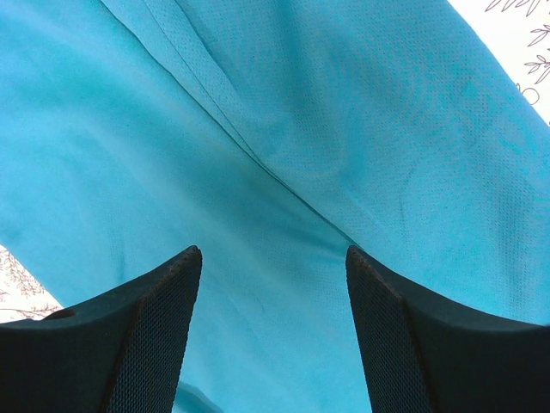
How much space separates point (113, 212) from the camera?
0.214 m

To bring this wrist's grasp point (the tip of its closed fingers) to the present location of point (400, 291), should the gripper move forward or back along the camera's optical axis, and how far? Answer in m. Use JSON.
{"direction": "back", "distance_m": 0.056}

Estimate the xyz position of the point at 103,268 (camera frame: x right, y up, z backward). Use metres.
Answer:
(-0.119, -0.040, -0.232)

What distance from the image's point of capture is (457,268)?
0.186 m

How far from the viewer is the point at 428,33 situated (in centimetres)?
14.9

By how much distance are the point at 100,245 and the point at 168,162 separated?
8.2 cm

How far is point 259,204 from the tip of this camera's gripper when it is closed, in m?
0.051

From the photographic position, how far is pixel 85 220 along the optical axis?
0.220 metres

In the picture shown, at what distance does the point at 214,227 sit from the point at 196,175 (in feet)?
0.110

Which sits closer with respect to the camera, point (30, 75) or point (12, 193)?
point (30, 75)

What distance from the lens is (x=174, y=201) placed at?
0.666 ft

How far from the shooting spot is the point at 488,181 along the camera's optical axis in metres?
0.164

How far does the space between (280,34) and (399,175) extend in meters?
0.091

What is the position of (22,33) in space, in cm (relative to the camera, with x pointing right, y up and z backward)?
(-13.9, 9.7, -18.3)

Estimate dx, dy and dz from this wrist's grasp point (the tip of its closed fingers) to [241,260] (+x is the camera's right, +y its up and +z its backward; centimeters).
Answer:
(-1.9, -1.2, -6.1)

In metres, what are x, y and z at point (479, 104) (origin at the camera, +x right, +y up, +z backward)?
(0.095, 0.049, -0.155)

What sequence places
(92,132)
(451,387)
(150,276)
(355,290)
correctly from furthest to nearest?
(92,132) > (355,290) > (150,276) > (451,387)

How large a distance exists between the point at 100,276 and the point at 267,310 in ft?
0.393

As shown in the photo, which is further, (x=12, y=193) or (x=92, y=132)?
(x=12, y=193)

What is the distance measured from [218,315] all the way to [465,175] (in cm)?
17.2

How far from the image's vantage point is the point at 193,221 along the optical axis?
0.206 metres

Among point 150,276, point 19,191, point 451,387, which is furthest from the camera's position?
point 19,191

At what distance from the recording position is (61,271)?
0.792 ft

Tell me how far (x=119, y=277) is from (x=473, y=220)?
22.3cm

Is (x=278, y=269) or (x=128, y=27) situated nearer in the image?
(x=128, y=27)

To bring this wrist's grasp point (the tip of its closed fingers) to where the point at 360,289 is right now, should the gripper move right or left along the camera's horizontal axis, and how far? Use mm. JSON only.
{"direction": "right", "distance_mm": 33}

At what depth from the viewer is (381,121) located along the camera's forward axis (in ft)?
0.548
